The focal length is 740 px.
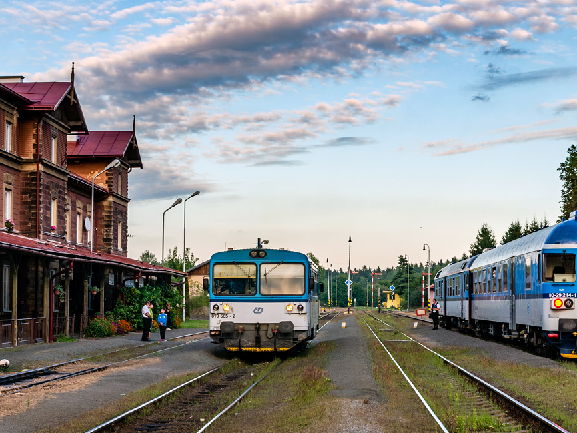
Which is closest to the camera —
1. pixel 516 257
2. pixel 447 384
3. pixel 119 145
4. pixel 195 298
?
pixel 447 384

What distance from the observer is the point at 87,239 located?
4153cm

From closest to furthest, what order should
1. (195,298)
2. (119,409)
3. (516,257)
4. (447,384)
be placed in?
1. (119,409)
2. (447,384)
3. (516,257)
4. (195,298)

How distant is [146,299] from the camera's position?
38620mm

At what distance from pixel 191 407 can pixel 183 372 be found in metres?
5.91

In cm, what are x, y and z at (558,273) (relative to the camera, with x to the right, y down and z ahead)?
(666, 140, 1802)

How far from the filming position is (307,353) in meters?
24.6

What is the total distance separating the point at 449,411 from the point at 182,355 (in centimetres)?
1303

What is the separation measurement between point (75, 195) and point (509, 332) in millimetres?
24754

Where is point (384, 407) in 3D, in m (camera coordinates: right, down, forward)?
(1.58, 3.14, 12.15)

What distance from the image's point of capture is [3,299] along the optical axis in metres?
30.2

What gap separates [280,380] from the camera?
56.9 feet

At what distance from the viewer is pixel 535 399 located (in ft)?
42.5

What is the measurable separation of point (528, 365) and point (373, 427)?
28.7 feet

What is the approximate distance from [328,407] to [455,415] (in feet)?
6.69

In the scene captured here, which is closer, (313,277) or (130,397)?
(130,397)

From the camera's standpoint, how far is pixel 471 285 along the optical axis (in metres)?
31.6

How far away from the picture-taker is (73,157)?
148 ft

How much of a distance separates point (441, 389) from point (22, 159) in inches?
919

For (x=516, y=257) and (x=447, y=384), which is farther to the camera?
(x=516, y=257)

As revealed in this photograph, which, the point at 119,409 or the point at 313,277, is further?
the point at 313,277

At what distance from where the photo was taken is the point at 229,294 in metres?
21.4

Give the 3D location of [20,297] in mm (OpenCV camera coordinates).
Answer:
(-11410, 3443, 32105)
